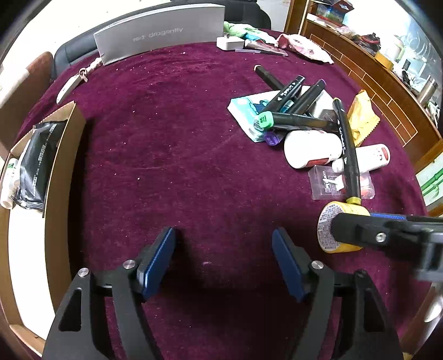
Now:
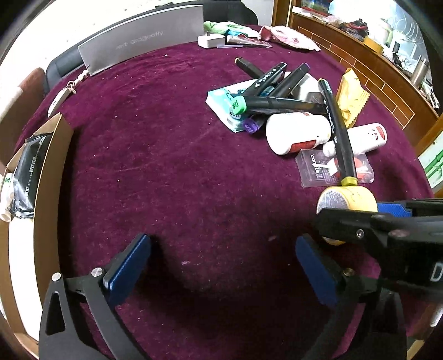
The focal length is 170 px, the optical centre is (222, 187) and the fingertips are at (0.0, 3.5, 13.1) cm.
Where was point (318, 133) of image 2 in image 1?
[331, 152]
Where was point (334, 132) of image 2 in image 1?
[345, 153]
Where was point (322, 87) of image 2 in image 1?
[336, 106]
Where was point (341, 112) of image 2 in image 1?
[352, 132]
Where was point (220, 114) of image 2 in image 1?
[242, 123]
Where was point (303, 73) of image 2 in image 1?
[320, 90]
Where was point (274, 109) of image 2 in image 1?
[295, 126]
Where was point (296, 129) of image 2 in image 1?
[313, 147]
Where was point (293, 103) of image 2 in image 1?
[311, 121]
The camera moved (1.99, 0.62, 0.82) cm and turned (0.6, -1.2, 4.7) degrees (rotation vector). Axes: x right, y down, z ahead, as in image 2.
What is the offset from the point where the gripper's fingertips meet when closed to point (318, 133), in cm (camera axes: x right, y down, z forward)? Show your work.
Match in image 1: (331, 152)
Lens distortion: too large to triangulate
Depth ≈ 11.9 cm
Right of the camera ≈ 7.9 cm
Down from the camera ≈ -4.4 cm
Offset = (right, down, depth) - fingertips = (7.9, -4.4, 11.9) - (0.0, 3.5, 13.1) = (7.9, -7.9, -1.2) cm
Between the fingers? no
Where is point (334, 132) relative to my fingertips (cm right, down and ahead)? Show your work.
Match in image 1: (345, 153)
Lens distortion: too large to triangulate
Depth ≈ 12.0 cm
Right of the camera ≈ 9.9 cm
Down from the camera ≈ -4.8 cm
Offset = (right, down, depth) - fingertips = (9.9, -4.8, 12.0) - (0.0, 3.5, 13.1) = (9.9, -8.3, -1.1) cm
Between the fingers? no
